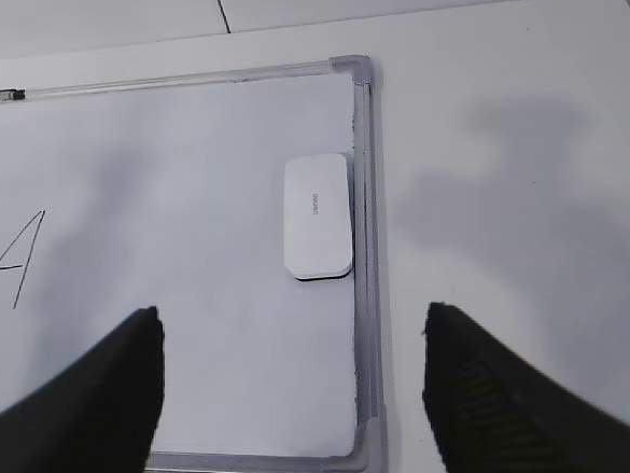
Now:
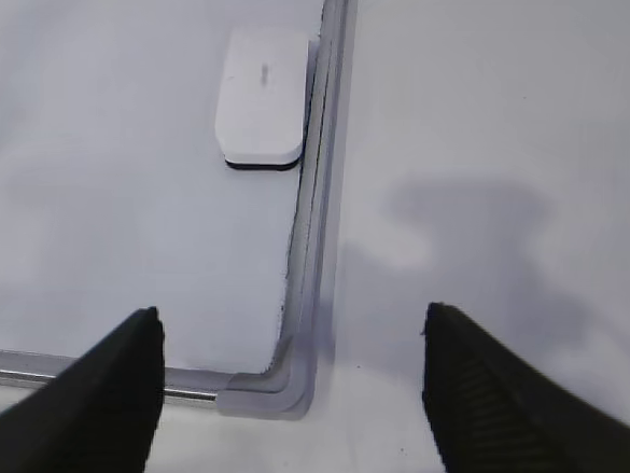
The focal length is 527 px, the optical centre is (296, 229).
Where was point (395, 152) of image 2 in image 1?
[428, 246]
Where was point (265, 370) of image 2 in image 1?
[350, 452]
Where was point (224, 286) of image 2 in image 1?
[308, 383]
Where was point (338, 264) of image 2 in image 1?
[394, 353]
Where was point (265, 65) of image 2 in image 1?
[315, 194]
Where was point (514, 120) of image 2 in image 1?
[525, 205]
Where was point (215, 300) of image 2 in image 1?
[304, 396]
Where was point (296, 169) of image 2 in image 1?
[351, 275]
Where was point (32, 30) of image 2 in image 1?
[122, 169]
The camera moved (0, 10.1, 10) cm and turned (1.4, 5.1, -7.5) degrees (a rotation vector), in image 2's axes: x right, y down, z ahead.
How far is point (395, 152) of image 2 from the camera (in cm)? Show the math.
In image 1: (428, 246)
Lens distortion: small
With the camera's turn undone = (428, 246) rotated by (-1.4, -5.1, 7.5) degrees = (375, 272)
Parallax in y = 272 - 152 = 120 px
Pixels from centre = 272 - 229 = 43 px
Depth = (focal length × move down - pixels from centre × move ahead) / parallax = (527 × 10.1 - 43 × 10) / 120 = (5322.7 - 430) / 120 = 4892.7 / 120 = 40.8 cm
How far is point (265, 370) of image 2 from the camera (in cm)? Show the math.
In image 1: (350, 452)
Lens distortion: small
With the camera's turn undone = (350, 452) rotated by (-1.4, -5.1, 7.5) degrees = (273, 469)
Parallax in y = 469 - 370 = 99 px
Pixels from centre = 469 - 229 = 240 px
Depth = (focal length × move down - pixels from centre × move ahead) / parallax = (527 × 10.1 - 240 × 10) / 99 = (5322.7 - 2400) / 99 = 2922.7 / 99 = 29.5 cm
